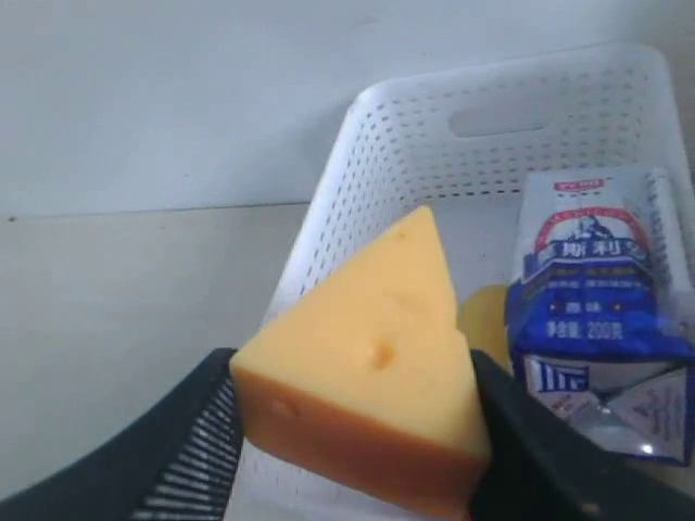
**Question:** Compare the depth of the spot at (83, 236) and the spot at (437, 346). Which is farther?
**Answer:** spot at (83, 236)

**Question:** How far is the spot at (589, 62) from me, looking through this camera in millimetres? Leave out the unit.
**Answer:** 257

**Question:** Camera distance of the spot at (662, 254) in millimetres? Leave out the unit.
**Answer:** 156

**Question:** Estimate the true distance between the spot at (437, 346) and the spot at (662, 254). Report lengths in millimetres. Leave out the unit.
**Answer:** 93

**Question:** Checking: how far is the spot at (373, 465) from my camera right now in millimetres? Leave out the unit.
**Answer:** 93

